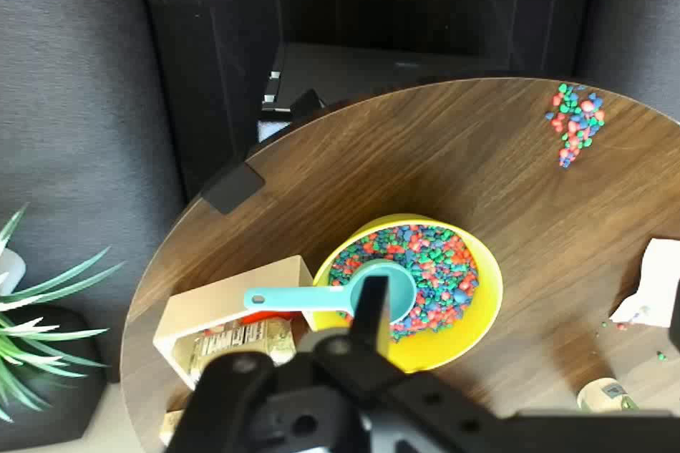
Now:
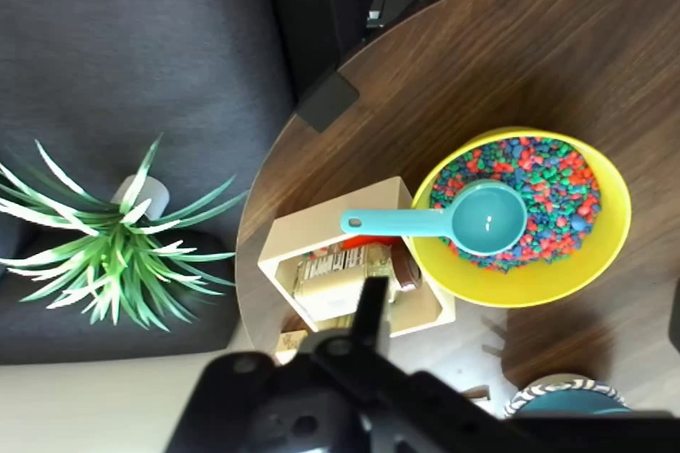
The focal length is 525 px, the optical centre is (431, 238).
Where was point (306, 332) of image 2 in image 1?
hidden
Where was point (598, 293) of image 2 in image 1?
[477, 358]
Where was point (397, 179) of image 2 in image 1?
[298, 258]
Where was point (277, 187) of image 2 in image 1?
[176, 265]
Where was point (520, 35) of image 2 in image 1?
[409, 139]
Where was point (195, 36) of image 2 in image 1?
[74, 104]
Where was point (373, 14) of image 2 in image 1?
[268, 98]
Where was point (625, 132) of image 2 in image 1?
[496, 220]
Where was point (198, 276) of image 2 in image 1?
[57, 357]
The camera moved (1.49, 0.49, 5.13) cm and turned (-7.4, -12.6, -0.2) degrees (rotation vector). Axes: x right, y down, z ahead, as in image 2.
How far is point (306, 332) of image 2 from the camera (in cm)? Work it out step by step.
Match in image 1: hidden, so can't triangulate
Depth ~ 61.4 cm
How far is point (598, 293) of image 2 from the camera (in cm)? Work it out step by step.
Match in image 1: (477, 358)
Lens distortion: small
With the camera's turn undone = (477, 358) rotated by (7.4, 12.6, 0.2) degrees = (595, 292)
Shift in x = 595 - 598 = -3 px, too small to triangulate
Depth ~ 56.1 cm
